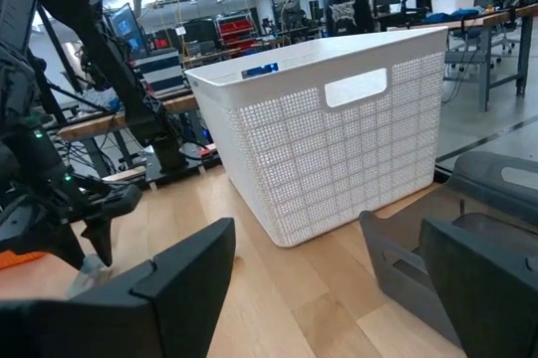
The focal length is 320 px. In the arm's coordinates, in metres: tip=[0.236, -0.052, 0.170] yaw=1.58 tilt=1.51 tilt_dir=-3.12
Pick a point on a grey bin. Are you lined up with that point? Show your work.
Grey bin: pixel (500, 200)
Where the gripper would land if it went straight down: below the image
Offset right in the image ≈ 0.203 m
Offset up in the image ≈ 0.256 m
Image right, in the arm's axes = (cos(yaw), sin(yaw)) = (cos(1.58), sin(1.58)) = (-0.009, 1.000)
Image up, in the arm's axes = (-sin(yaw), cos(yaw)) = (-1.000, -0.009)
Move = offset right · image right + offset up · image up = 0.203 · (-0.009, 1.000) + 0.256 · (-1.000, -0.009) = (-0.258, 0.201) m
Goal = tip + move = (0.236, -0.052) + (-0.258, 0.201) = (-0.022, 0.149) m
Length of the move = √((-0.258)² + 0.201²) = 0.327 m
Lined up (within 0.02 m)? 0.327 ≥ 0.02, so no
